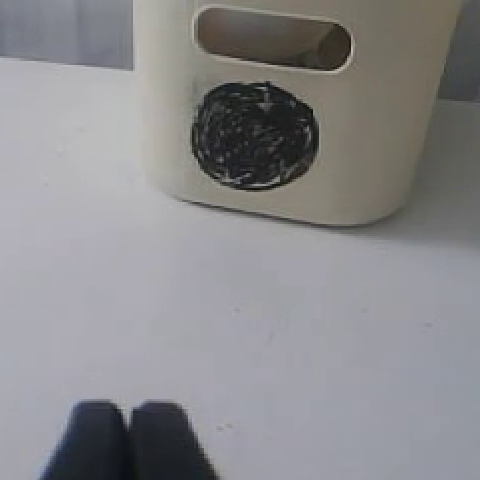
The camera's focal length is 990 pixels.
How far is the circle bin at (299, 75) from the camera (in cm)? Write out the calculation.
Actual span ≈ 18.0 cm
Edge pixels: (134, 32), (446, 56)
Span in the image = sqrt((446 - 134)^2 + (56 - 32)^2) = 313 px
Distance from the camera = focal length * actual span / span in the image = 990 * 18.0 / 313 = 56.9 cm
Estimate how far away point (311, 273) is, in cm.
54.8
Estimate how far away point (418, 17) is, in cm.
54.1
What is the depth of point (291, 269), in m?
0.55
